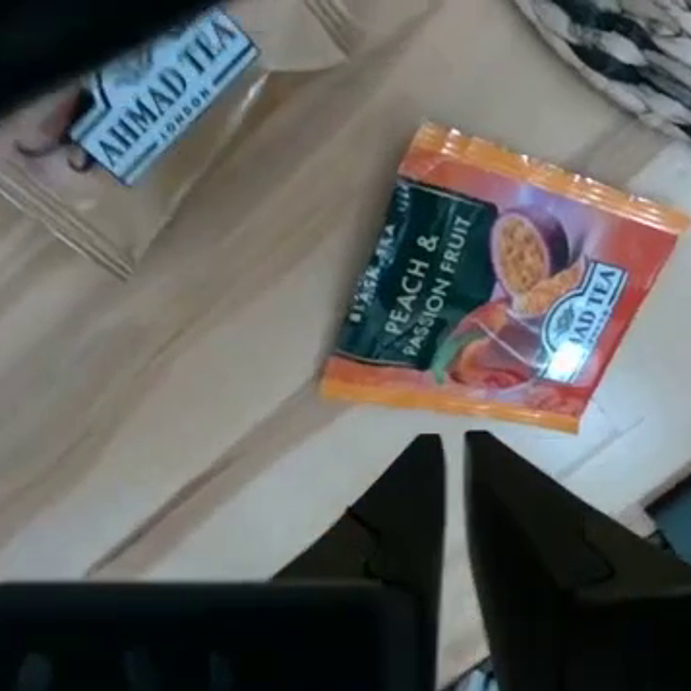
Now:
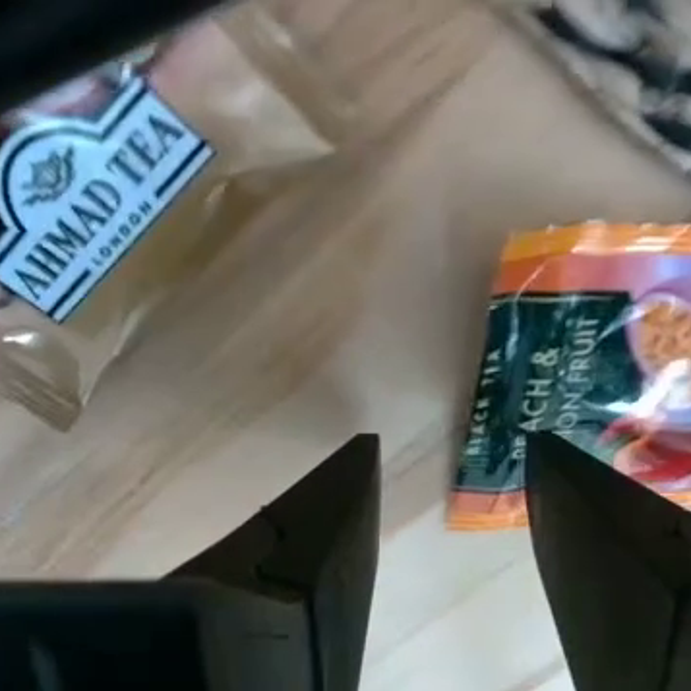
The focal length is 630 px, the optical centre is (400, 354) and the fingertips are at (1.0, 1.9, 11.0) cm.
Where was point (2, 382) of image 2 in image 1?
[75, 238]
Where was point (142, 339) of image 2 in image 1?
[184, 211]
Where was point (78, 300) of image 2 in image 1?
[144, 168]
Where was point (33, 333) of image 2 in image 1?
[105, 196]
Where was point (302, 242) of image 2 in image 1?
[317, 131]
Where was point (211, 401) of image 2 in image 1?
[233, 269]
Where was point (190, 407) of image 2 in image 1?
[216, 273]
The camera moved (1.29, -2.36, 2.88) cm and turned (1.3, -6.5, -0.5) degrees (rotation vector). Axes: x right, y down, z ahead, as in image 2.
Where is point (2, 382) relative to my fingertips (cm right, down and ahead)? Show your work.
Same point in image 1: (75, 238)
Lens distortion: small
With the camera's turn undone = (75, 238) rotated by (-1.3, 6.5, 0.5) degrees = (163, 256)
Parallax in x = 163 - 2 = 161 px
Pixels from centre = 163 - 400 = -237 px
Depth = (focal length * move right - pixels from centre * move ahead) / parallax = (630 * 1.29 - (-237) * 2.88) / 161 = (812.7 - (-682.56)) / 161 = 1495.26 / 161 = 9.3 cm
Right of the camera = (x - centre x) * depth / focal length = (2 - 400) * 9.3 / 630 = -5.9 cm
Down from the camera = (y - centre y) * depth / focal length = (382 - 354) * 9.3 / 630 = 0.4 cm
From the fingertips = (right, down, depth) - fingertips = (-5.9, 0.4, 9.3) - (1.0, 1.9, 11.0) = (-6.9, -1.5, -1.7) cm
If I closed now, would that point be between the fingertips? no
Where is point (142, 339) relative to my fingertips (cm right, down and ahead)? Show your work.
Same point in image 1: (184, 211)
Lens distortion: small
With the camera's turn undone = (184, 211) rotated by (-1.3, 6.5, 0.5) degrees = (263, 229)
Parallax in x = 263 - 142 = 121 px
Pixels from centre = 263 - 400 = -137 px
Depth = (focal length * move right - pixels from centre * move ahead) / parallax = (630 * 1.29 - (-137) * 2.88) / 121 = (812.7 - (-394.56)) / 121 = 1207.26 / 121 = 10.0 cm
Right of the camera = (x - centre x) * depth / focal length = (142 - 400) * 10.0 / 630 = -4.1 cm
Down from the camera = (y - centre y) * depth / focal length = (339 - 354) * 10.0 / 630 = -0.2 cm
From the fingertips = (right, down, depth) - fingertips = (-4.1, -0.2, 10.0) - (1.0, 1.9, 11.0) = (-5.1, -2.1, -1.0) cm
If I closed now, would that point be between the fingertips? no
